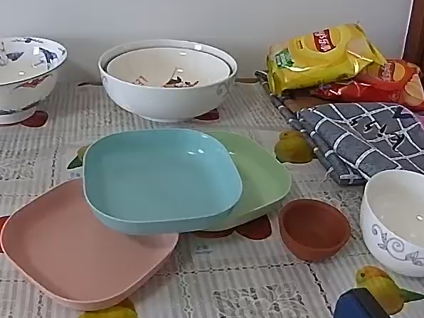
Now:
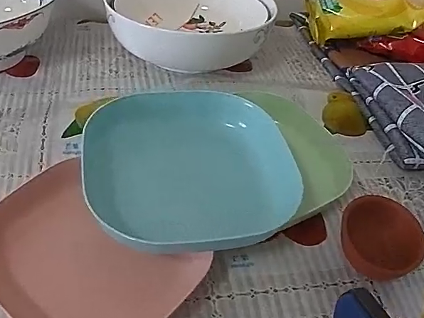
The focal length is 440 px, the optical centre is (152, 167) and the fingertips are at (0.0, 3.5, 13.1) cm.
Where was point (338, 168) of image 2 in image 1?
[282, 182]
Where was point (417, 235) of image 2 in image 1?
[343, 226]
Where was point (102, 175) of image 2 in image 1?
[97, 182]
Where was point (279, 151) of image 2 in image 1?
[226, 166]
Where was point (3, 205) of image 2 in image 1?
[24, 210]
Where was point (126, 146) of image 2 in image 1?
[116, 170]
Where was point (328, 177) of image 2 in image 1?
[273, 188]
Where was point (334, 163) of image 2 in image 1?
[279, 180]
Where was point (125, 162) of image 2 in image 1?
[114, 175]
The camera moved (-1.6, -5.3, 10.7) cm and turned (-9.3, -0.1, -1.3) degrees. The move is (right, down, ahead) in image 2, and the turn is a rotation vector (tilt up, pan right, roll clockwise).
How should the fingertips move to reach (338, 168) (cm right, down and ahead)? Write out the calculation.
In image 1: (282, 182)
Lens distortion: too large to triangulate
Depth ≈ 32.9 cm
Right of the camera ≈ 14.9 cm
Down from the camera ≈ 0.1 cm
From the fingertips = (right, down, depth) - fingertips = (14.9, 0.1, 32.9) - (0.0, 3.5, 13.1) = (14.9, -3.4, 19.8) cm
If I closed now, would that point be between the fingertips? no
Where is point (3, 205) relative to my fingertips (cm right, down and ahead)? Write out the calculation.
In image 1: (24, 210)
Lens distortion: small
With the camera's turn undone = (24, 210) rotated by (9.3, 0.1, 1.3) degrees = (25, 136)
Disparity in y = 136 - 205 = -69 px
Pixels from centre = 136 - 167 = -31 px
Depth = (focal length · move down - pixels from centre · move ahead) / disparity = (440 · (-5.3) - (-31) · 10.7) / (-69) = (-2332 - (-331.7)) / (-69) = -2000.3 / (-69) = 29.0 cm
Right of the camera ≈ -10.2 cm
Down from the camera ≈ 2.6 cm
From the fingertips = (right, down, depth) - fingertips = (-10.2, 2.6, 29.0) - (0.0, 3.5, 13.1) = (-10.2, -0.9, 15.9) cm
If I closed now, would that point be between the fingertips? no
